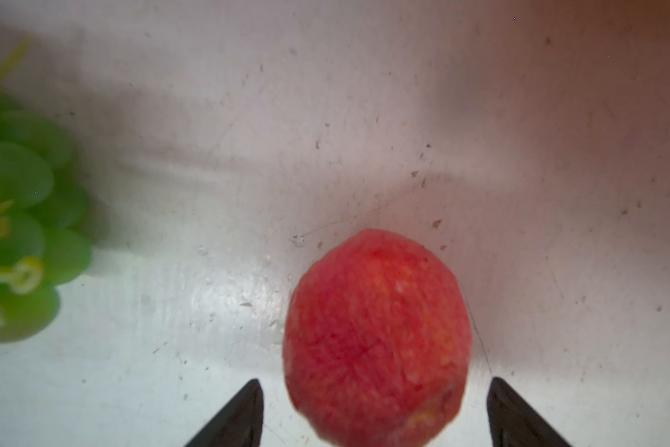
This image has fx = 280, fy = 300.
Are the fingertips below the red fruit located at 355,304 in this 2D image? Yes.
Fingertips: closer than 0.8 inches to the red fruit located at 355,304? No.
